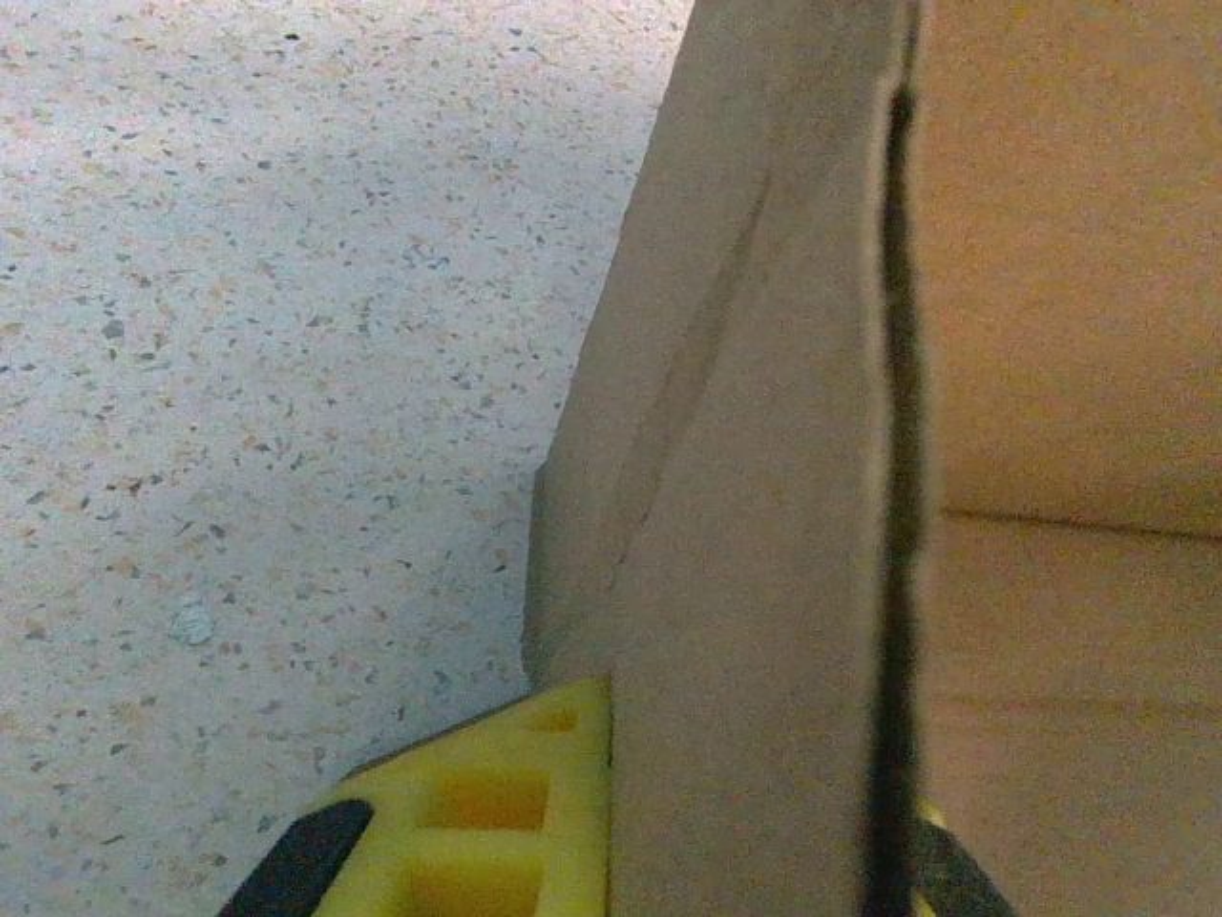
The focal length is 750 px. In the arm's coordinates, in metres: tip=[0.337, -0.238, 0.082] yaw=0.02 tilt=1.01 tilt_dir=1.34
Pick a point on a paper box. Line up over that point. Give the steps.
Paper box: at (764, 478)
Going straight down, the gripper lands at: (621, 730)
Offset right in the image ≈ -0.006 m (measured parallel to the ground, though from here the point appears right of the landing spot)
Offset up in the image ≈ 0.013 m
Image right, in the arm's axes = (cos(yaw), sin(yaw)) = (cos(0.02), sin(0.02)) = (1.000, 0.020)
Image up, in the arm's axes = (-sin(yaw), cos(yaw)) = (-0.020, 1.000)
Move = offset right * image right + offset up * image up = -0.006 * (1.000, 0.020) + 0.013 * (-0.020, 1.000) = (-0.006, 0.013) m
Goal = tip + move = (0.337, -0.238) + (-0.006, 0.013) = (0.331, -0.225) m
Length of the move = sqrt((-0.006)^2 + 0.013^2) = 0.014 m
Lined up to begin with (within 0.02 m)? 0.014 < 0.02, so yes
